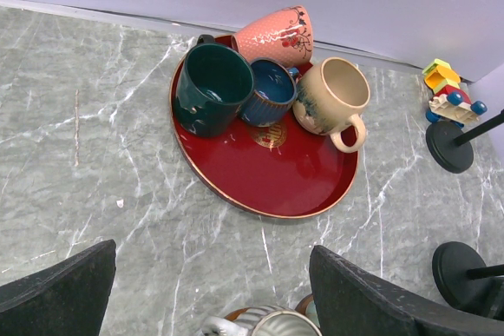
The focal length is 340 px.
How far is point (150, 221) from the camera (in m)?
0.402
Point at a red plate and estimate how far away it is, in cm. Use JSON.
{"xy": [283, 171], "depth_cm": 49.1}
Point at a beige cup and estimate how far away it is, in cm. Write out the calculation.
Pixel: (316, 112)
Opposite edges: (317, 134), (358, 69)
Span in the image = sqrt((358 - 317)^2 + (134 - 69)^2) = 77 px
Physical span ≈ 10.8 cm
Depth = focal length * physical span / span in the image = 340 * 10.8 / 77 = 47.7 cm
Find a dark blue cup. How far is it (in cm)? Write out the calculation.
Pixel: (279, 84)
Opposite edges: (264, 126), (277, 62)
Span in the image = sqrt((277 - 264)^2 + (126 - 62)^2) = 65 px
Physical span ≈ 8.9 cm
Depth = focal length * physical span / span in the image = 340 * 8.9 / 65 = 46.6 cm
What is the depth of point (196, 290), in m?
0.395
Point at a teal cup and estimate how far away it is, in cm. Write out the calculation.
Pixel: (215, 80)
Opposite edges: (198, 136), (228, 47)
Span in the image = sqrt((228 - 198)^2 + (136 - 47)^2) = 94 px
Physical span ≈ 11.4 cm
Depth = focal length * physical span / span in the image = 340 * 11.4 / 94 = 41.2 cm
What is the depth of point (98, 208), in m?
0.385
